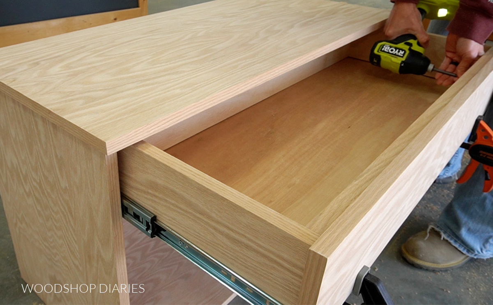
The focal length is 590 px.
Q: Estimate, in the real 3D scene, the distance from pixel <76, 205> to the work boot at <432, 252>.
A) 69.3 in
B) 26.8 in
C) 43.1 in
A: C
Q: camera to pixel <76, 205> distance pls
A) 7.4 in
B) 43.6 in
C) 24.2 in
D) 13.4 in
A: B
Q: Please compare the work boot at <432, 252> and pixel <203, 228> and say which is nearer to the camera.
A) pixel <203, 228>
B) the work boot at <432, 252>
A: A
Q: Is distance camera to pixel <173, 216> smaller than 61 in?
A) No
B) Yes
A: B
Q: I'm wondering how far pixel <203, 228> is from pixel <173, 216>.
A) 2.6 in
B) 3.6 in
C) 1.8 in
A: A
Q: Along the viewing direction, how far away is pixel <48, 131>?
A) 21.7 in
B) 41.9 in
A: B
